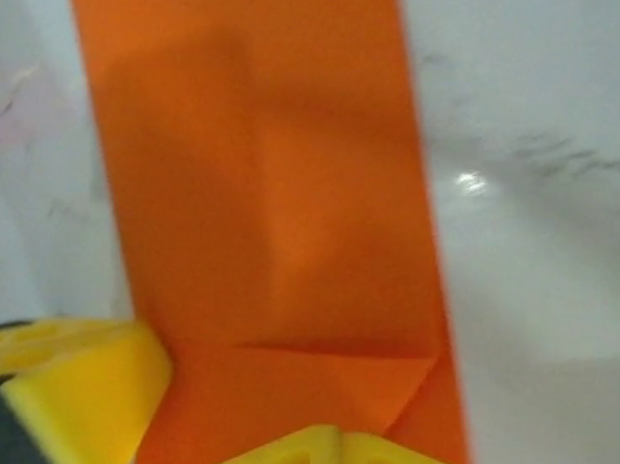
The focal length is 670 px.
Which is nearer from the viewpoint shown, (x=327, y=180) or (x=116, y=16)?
(x=327, y=180)

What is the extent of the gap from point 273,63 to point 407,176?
0.121 ft

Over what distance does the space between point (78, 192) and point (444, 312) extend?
0.12m

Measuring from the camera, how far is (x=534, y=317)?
9.6 centimetres

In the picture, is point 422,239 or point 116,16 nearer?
point 422,239

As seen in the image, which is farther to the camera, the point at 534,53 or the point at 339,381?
the point at 339,381

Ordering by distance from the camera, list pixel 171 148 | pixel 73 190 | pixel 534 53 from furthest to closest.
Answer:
pixel 73 190 > pixel 171 148 > pixel 534 53

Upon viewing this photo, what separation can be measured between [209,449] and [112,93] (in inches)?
3.51

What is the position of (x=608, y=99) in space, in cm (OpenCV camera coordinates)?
(3.8, -1.7, 8.3)

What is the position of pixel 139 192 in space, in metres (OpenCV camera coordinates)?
(-0.042, -0.010, 0.166)

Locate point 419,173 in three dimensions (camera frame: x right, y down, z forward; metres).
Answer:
(0.018, -0.009, 0.106)

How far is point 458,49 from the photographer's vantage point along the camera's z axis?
0.10m

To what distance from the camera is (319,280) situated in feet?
0.41

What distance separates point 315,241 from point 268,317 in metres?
0.02

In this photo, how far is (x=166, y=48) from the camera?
0.488 feet

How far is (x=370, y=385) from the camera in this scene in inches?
4.71

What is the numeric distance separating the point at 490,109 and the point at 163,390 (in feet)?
0.35

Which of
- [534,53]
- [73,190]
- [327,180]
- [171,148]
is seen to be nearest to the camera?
[534,53]

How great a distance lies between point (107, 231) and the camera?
0.18 metres

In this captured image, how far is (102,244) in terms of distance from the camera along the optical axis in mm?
184

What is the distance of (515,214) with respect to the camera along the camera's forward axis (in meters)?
0.10

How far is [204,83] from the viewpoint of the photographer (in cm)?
14.1
